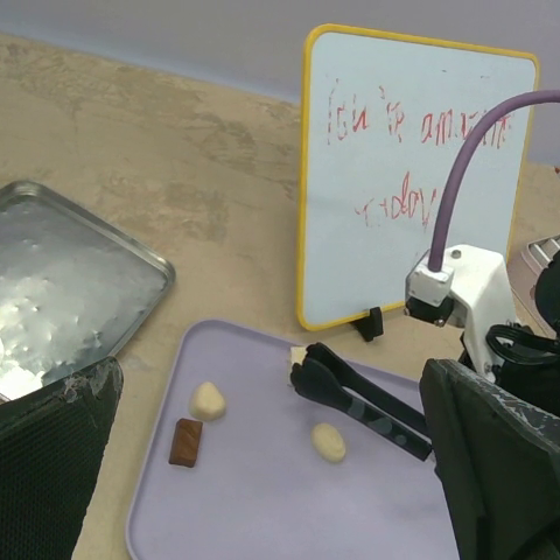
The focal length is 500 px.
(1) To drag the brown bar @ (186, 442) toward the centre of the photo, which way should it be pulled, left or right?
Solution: Right
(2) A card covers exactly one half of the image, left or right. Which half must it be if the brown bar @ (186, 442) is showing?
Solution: Right
